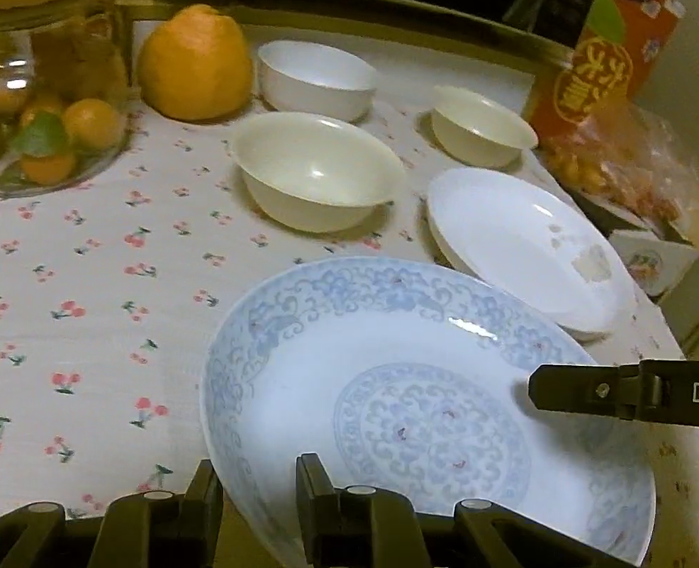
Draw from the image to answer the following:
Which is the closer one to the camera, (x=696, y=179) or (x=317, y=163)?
(x=317, y=163)

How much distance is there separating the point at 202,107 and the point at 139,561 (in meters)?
0.382

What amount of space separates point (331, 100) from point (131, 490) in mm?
344

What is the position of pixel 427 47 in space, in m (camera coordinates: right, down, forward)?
(0.091, -0.255, 0.529)

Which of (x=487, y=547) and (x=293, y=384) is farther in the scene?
(x=293, y=384)

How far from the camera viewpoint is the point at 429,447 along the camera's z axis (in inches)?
7.60

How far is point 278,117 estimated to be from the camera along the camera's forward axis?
1.178ft

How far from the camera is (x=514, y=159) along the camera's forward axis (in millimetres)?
483

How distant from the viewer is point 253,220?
0.332 metres

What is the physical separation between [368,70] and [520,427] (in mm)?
370

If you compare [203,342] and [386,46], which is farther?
[386,46]

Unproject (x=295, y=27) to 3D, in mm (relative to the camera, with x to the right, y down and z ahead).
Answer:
(-43, -253, 473)

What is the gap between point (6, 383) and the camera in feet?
0.657

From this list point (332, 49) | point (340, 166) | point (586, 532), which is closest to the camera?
point (586, 532)

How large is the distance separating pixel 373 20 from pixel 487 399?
0.423 meters

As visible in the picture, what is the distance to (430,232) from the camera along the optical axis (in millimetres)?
376

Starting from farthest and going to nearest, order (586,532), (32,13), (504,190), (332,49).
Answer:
(332,49), (504,190), (32,13), (586,532)

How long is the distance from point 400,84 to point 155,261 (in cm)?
37.8

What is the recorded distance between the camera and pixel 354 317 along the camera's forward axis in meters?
0.229

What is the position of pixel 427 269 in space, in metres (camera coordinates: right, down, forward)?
(0.036, -0.007, 0.243)

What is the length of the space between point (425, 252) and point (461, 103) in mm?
236

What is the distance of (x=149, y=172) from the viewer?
33.8cm

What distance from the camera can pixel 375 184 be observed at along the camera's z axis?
1.162 ft
